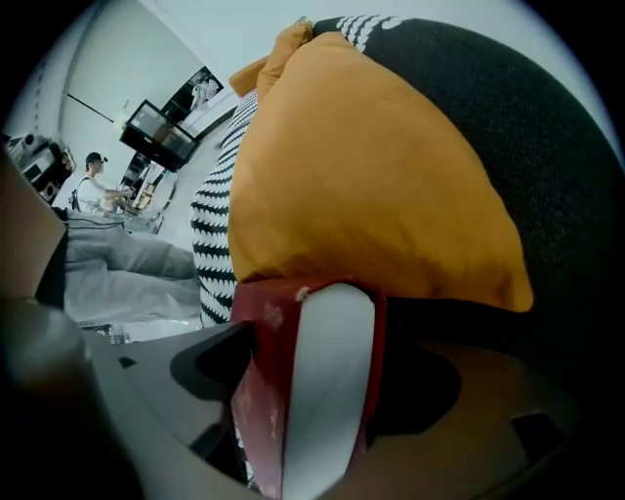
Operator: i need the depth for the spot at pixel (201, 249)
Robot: 36.0 cm.
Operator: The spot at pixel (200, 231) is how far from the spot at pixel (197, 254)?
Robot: 6.5 cm.
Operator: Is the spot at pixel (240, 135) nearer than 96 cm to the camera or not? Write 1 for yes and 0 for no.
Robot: 1
